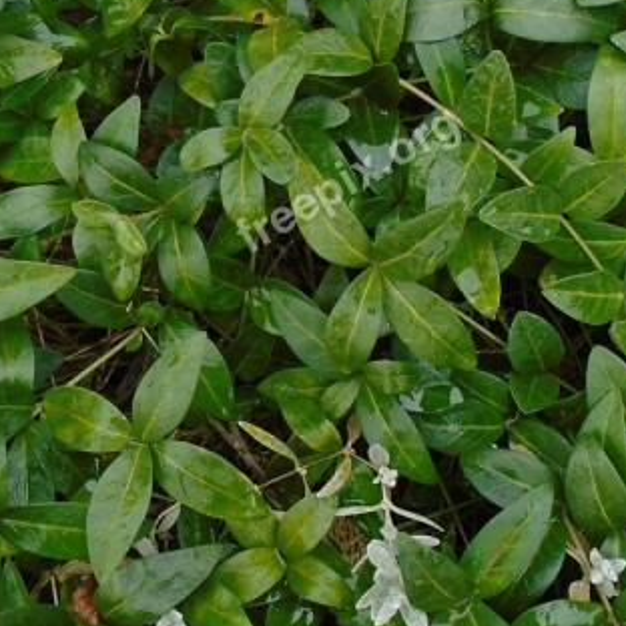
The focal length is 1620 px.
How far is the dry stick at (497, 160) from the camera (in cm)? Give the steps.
Opposite edges: (401, 78), (602, 267)
Real span ≈ 8.5 cm
Span in the image = √((602 − 401)² + (267 − 78)²) = 276 px
Distance = focal length × real span ÷ span in the image = 1620 × 8.5 ÷ 276 = 49.9 cm
